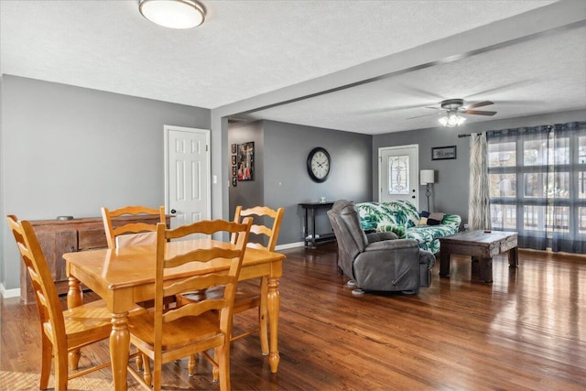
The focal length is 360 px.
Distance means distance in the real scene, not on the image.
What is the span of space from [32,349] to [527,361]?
3.52 m

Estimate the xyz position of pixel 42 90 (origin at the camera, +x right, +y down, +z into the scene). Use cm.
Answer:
(-287, -121, 413)

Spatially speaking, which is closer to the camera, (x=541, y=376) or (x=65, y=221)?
(x=541, y=376)

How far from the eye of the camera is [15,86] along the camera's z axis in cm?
396

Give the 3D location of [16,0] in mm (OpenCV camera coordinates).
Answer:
(-1815, -1282, 2371)

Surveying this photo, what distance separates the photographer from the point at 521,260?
5.74 meters

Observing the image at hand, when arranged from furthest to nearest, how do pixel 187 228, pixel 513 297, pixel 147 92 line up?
pixel 147 92
pixel 513 297
pixel 187 228

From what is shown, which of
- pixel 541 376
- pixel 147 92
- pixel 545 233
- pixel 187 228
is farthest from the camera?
pixel 545 233

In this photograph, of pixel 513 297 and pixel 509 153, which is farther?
pixel 509 153

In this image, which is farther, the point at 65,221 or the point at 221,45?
the point at 65,221

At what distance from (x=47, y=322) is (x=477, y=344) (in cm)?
286

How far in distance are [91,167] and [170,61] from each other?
1.88 meters

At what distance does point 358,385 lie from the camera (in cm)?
216

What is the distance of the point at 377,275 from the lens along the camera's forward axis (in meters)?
3.95

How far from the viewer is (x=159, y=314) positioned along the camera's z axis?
162 centimetres

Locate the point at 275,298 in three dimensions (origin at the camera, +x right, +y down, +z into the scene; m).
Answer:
(-0.12, 0.67, 2.34)

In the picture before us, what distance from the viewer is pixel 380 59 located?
345 centimetres

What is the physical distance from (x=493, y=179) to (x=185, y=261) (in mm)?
6935

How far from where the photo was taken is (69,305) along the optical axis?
2.25 m

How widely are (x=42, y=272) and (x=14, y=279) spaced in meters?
3.05

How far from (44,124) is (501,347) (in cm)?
503

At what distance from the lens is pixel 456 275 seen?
15.9ft

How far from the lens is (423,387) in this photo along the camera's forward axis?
2.13 metres
